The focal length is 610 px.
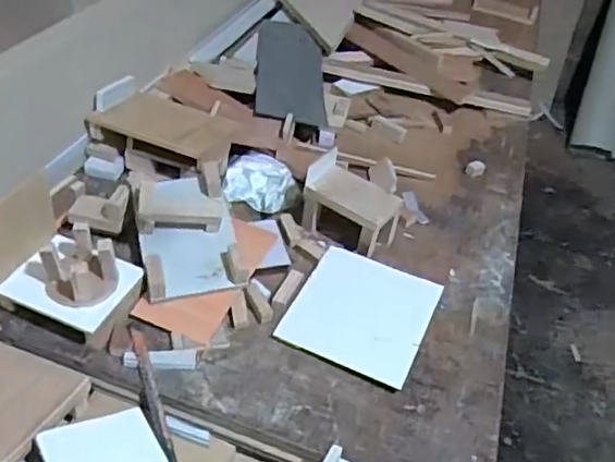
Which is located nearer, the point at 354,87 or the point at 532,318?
the point at 354,87

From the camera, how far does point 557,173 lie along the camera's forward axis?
2.658 meters

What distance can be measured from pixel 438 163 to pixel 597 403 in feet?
3.754

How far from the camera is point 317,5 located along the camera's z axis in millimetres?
1307

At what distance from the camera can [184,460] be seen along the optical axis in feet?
2.043

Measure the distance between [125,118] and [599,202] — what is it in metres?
2.282

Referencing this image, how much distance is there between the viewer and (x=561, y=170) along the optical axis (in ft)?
8.883

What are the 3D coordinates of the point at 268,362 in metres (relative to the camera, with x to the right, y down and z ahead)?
(-0.044, 0.147, 0.684)

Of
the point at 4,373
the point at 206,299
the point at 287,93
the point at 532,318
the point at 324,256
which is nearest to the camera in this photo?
the point at 4,373

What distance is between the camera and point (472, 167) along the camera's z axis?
3.378 ft

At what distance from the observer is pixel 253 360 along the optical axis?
68.3 centimetres

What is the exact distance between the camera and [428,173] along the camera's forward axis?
101.2 cm

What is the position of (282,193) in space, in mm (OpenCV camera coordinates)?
(-36, -54, 884)

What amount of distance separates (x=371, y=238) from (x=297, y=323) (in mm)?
157

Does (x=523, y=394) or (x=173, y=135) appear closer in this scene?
(x=173, y=135)

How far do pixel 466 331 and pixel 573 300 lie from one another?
58.12 inches

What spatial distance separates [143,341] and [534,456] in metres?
1.301

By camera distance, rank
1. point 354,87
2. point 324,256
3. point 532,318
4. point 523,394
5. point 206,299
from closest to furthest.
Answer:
1. point 206,299
2. point 324,256
3. point 354,87
4. point 523,394
5. point 532,318

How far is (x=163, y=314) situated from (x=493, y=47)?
991 mm

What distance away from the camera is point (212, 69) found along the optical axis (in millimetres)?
1070

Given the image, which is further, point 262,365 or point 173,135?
point 173,135

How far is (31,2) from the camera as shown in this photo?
0.893 meters

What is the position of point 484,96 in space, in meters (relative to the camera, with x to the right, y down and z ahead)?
(0.347, -0.263, 1.192)
